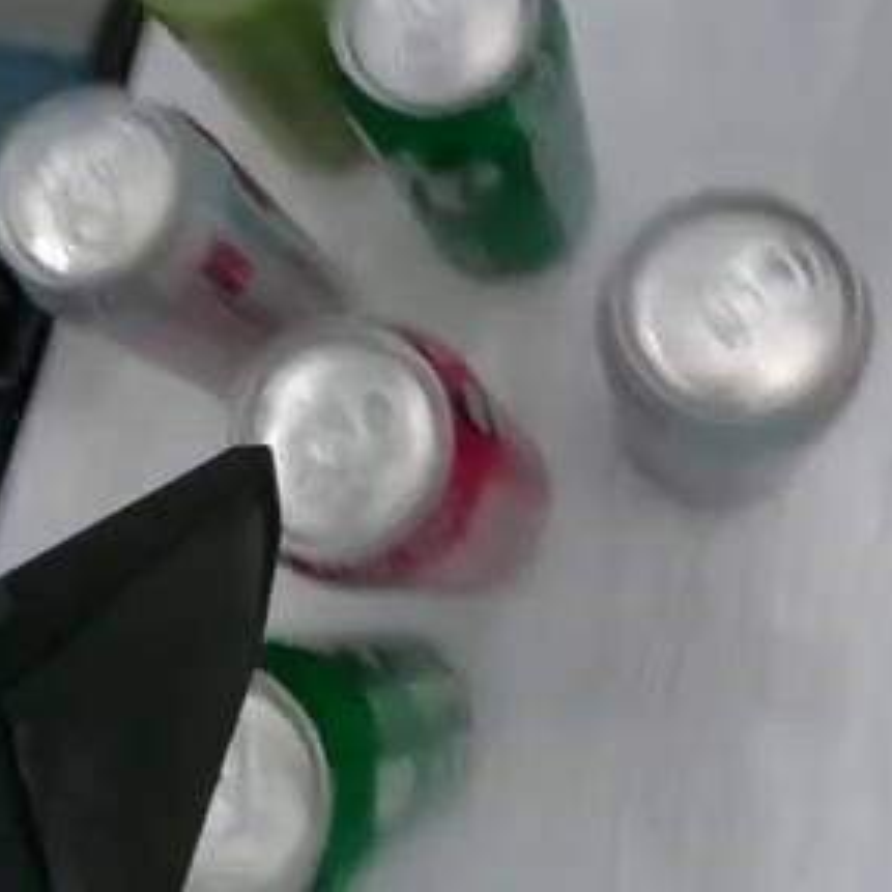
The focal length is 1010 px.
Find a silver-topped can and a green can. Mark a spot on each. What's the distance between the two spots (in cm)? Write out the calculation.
Silver-topped can: at (735, 303), depth ≈ 22.8 cm
Green can: at (449, 32), depth ≈ 25.7 cm
Gap in the image plane ≈ 9.6 cm
Depth gap = 25.7 − 22.8 = 2.9 cm
Distance = √(gap in the image plane² + depth gap²) = √(9.6² + 2.9²) = 10.0 cm
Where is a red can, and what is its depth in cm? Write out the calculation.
Position in the image: (414, 486)
Edge pixels: (390, 327), (390, 585)
Span in pixels = 585 − 327 = 258 px
Real span ≈ 6.0 cm
Depth = focal length × real span ÷ span in pixels = 1010 × 6.0 ÷ 258 = 23.5 cm
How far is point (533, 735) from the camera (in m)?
0.324
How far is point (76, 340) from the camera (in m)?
0.392
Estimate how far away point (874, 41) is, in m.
0.375
